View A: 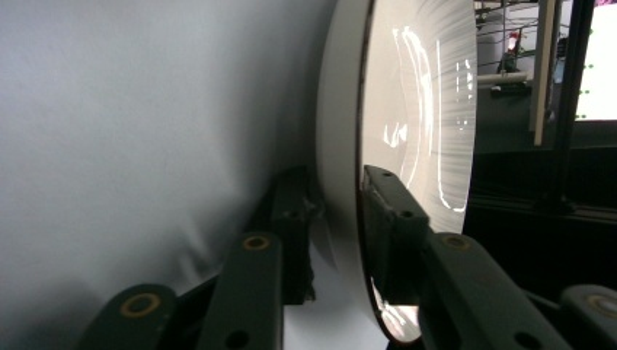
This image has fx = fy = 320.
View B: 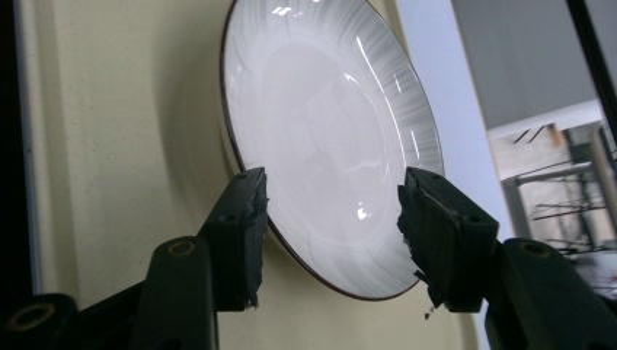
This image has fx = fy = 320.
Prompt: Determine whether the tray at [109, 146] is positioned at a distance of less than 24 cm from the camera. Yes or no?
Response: Yes

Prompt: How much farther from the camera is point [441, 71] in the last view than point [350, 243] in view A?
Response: 29.7 cm

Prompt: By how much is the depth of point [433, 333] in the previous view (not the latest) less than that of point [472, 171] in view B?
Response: 31.2 cm

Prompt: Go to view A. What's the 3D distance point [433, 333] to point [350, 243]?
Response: 2.9 cm

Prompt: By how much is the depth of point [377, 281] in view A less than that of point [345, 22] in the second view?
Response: 12.6 cm

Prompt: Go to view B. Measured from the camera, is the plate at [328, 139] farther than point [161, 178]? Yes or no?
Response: Yes

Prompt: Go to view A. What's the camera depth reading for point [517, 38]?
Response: 192.3 cm

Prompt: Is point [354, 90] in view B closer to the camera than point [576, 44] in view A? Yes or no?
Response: Yes

